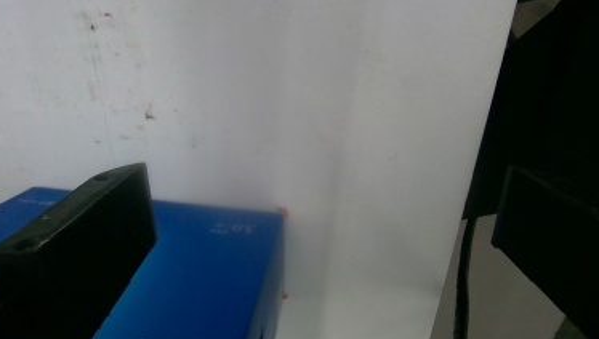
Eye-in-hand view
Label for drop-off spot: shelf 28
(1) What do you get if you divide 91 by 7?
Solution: Dividing 91 by 7 gives 13.
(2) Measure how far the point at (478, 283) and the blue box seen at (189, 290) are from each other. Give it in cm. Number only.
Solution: 109
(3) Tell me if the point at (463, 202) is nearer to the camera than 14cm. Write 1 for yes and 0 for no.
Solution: 0
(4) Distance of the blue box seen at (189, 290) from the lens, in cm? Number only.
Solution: 21
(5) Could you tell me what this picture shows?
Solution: A blue box sits against a white, slightly stained surface, with black gripper fingers on the left and right and some dark material at the far right.
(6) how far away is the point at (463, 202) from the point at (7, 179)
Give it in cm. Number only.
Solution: 41
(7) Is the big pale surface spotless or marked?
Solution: It is marked with a few dark specks and smudges.
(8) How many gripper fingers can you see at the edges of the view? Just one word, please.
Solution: Two
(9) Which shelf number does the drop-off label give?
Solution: The label gives shelf 28.
